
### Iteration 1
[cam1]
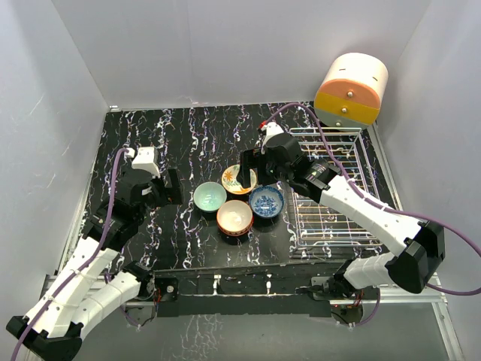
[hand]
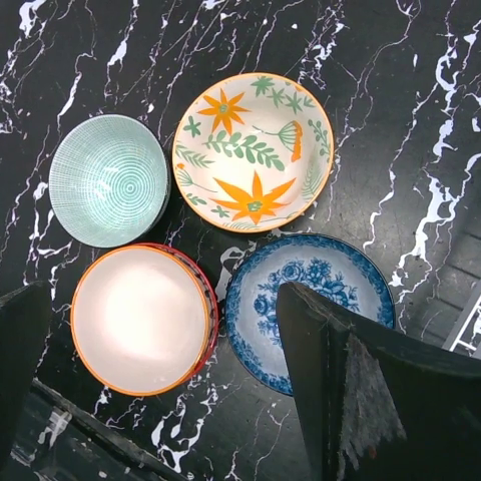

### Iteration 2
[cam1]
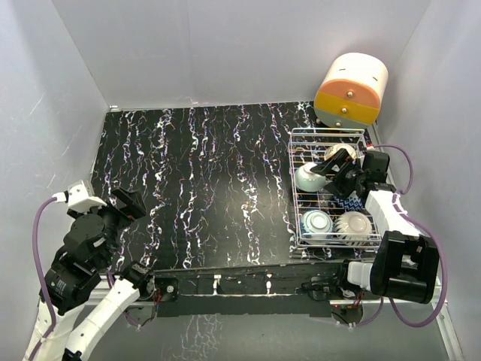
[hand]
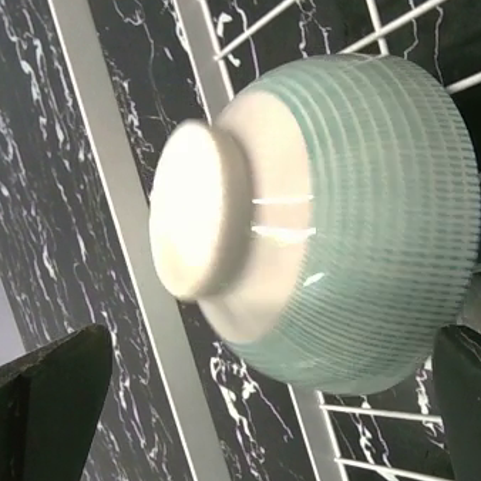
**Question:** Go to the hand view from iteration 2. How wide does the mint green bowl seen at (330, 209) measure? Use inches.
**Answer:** 4

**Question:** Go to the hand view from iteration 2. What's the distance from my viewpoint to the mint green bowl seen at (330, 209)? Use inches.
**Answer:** 5

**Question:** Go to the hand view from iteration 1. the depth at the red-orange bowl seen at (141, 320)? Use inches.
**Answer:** 13

